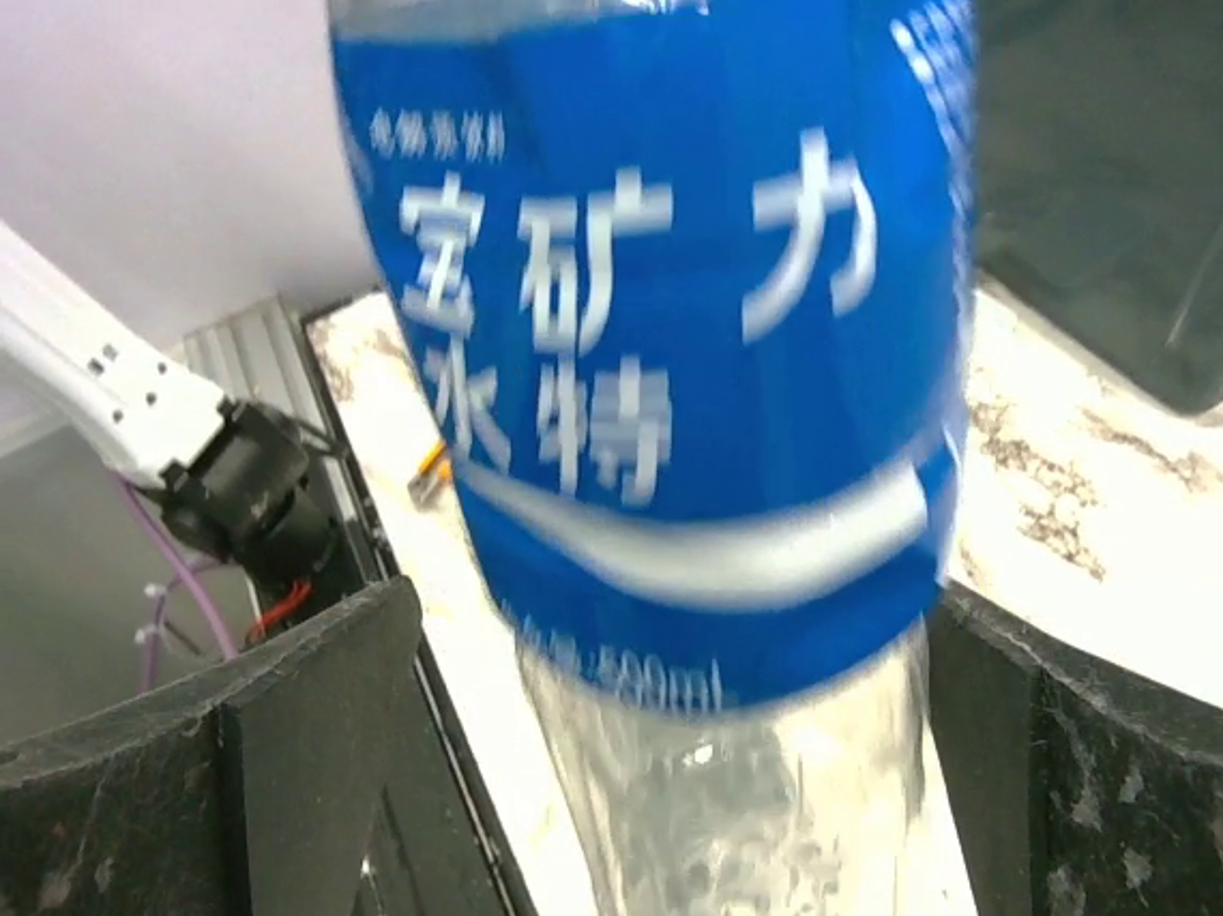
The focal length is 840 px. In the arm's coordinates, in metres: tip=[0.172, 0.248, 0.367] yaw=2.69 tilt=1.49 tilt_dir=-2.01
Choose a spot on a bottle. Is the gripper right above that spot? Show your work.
Bottle: pixel (668, 307)
Where the gripper would land: (781, 914)
Error right in the picture ≈ 0.015 m (as if seen from straight overhead; perspective puts the point's pixel left of the landing spot)
Error up in the picture ≈ -0.018 m (as if seen from straight overhead; perspective puts the point's pixel above the landing spot)
Picture right, in the arm's axes = (cos(yaw), sin(yaw)) = (cos(2.69), sin(2.69)) = (-0.900, 0.436)
Picture up, in the arm's axes = (-sin(yaw), cos(yaw)) = (-0.436, -0.900)
Move = error right × picture right + error up × picture up = 0.015 × (-0.900, 0.436) + (-0.018) × (-0.436, -0.900) = (-0.006, 0.023) m
Target = tip + move = (0.172, 0.248) + (-0.006, 0.023) = (0.166, 0.271) m
Distance to move = √((-0.006)² + 0.023²) = 0.024 m
Lined up (within 0.02 m)? 0.024 ≥ 0.02, so no
